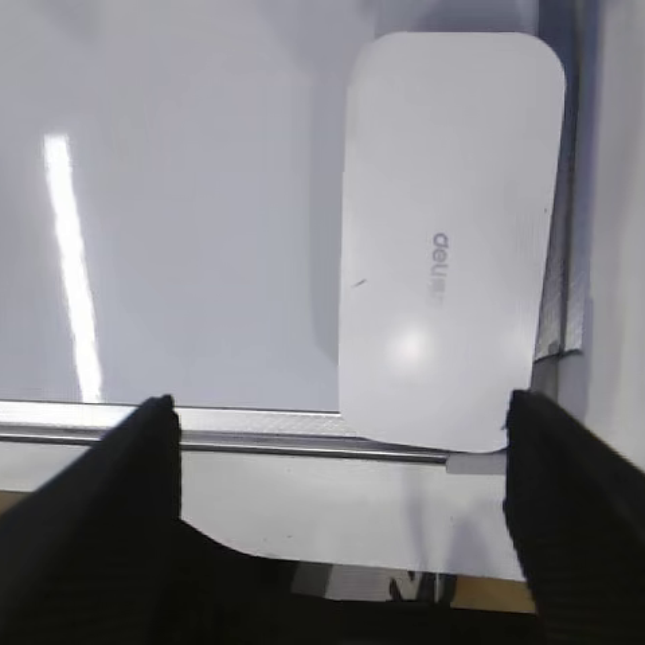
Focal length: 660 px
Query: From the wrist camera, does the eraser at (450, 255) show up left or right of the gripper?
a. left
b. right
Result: b
